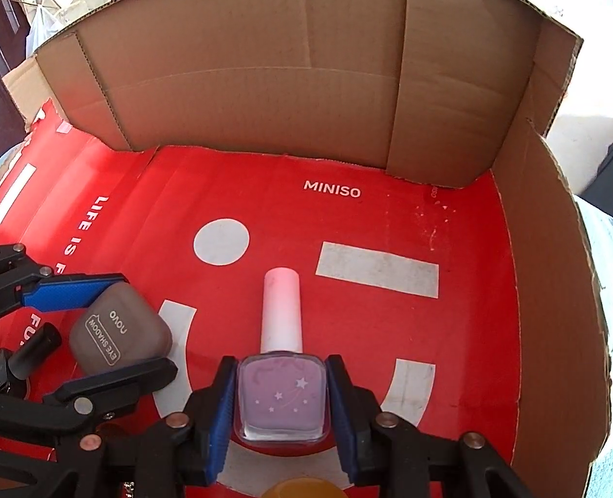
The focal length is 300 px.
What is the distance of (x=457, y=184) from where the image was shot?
177 millimetres

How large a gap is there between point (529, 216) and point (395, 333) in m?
0.087

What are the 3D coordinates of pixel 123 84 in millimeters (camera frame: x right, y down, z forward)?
(-129, -128, 165)

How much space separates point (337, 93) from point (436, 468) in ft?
0.572

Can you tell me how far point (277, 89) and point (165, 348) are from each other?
15.3 cm

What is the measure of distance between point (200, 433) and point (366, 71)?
173 millimetres

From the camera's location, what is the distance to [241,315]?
138 mm

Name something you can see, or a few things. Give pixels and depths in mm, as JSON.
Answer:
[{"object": "box", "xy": [304, 98], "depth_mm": 161}, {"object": "bottle", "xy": [282, 399], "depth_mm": 94}]

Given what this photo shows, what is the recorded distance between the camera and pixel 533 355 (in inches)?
3.37

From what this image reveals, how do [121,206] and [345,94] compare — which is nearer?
[345,94]

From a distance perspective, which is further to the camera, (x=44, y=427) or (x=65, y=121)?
(x=65, y=121)

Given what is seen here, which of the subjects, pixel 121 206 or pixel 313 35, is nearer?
pixel 313 35

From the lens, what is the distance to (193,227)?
0.168 metres

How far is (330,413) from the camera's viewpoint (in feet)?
0.308

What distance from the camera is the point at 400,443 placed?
6.3cm

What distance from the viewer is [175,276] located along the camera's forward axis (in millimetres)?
149

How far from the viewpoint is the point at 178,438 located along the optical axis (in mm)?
62

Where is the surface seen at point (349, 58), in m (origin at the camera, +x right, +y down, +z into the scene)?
(0.024, -0.101, 0.133)
